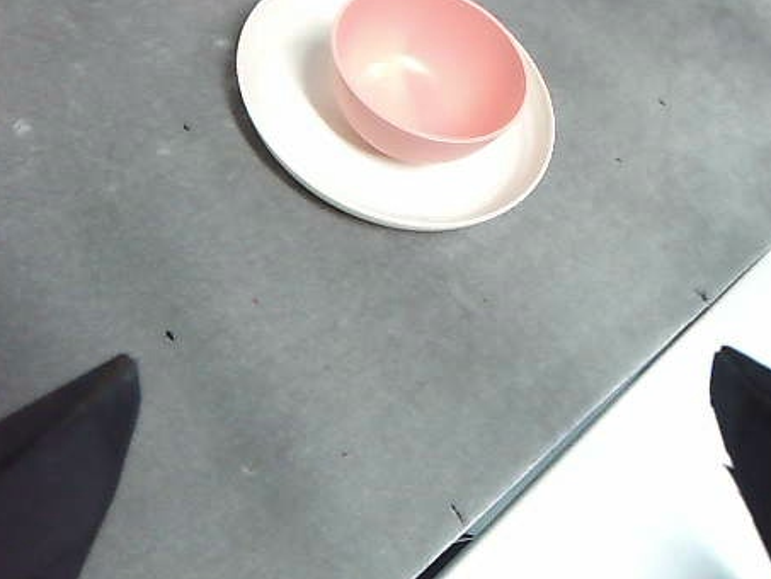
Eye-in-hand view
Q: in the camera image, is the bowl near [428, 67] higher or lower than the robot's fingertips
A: The bowl near [428, 67] is higher in the camera image.
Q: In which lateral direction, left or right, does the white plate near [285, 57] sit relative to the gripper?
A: Left.
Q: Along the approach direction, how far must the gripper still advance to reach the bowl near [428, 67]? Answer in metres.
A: I'd say 0.40 metres.
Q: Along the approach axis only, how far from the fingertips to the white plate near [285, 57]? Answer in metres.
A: That'd be 0.36 metres.
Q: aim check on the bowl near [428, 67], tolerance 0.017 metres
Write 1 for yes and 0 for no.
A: 0
